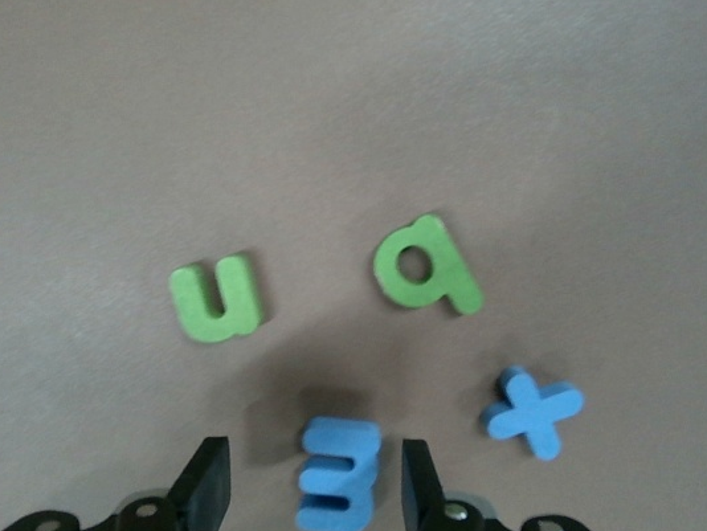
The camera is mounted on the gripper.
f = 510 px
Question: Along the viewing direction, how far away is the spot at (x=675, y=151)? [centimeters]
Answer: 15.3 cm

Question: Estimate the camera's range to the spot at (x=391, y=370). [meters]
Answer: 0.161 m

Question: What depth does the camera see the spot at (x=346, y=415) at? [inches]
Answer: 6.4 in

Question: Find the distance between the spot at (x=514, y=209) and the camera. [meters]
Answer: 0.155 m

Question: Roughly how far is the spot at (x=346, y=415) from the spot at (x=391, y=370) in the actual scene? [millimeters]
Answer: 21 mm

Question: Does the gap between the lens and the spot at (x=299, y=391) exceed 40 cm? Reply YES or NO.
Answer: NO

